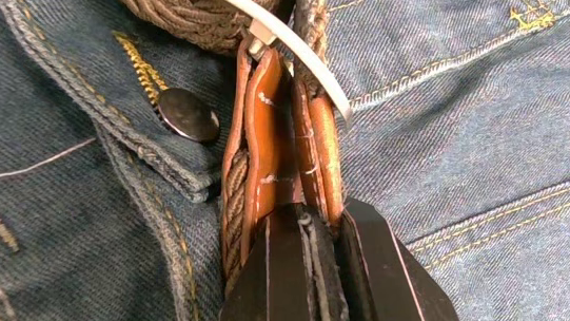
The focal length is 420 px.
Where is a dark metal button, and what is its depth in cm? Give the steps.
Location: (189, 113)
Endpoints: (159, 95), (219, 137)
Size in pixels = √((219 − 159)² + (137 − 95)²) = 73 px
Actual size ≈ 1.6 cm
Distance from the camera = focal length × actual size ÷ size in pixels = 420 × 1.6 ÷ 73 = 9.2 cm
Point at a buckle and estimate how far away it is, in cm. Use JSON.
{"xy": [270, 32], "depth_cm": 8.2}
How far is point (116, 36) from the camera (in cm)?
9.8
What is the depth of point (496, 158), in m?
0.127
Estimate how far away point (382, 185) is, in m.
0.111
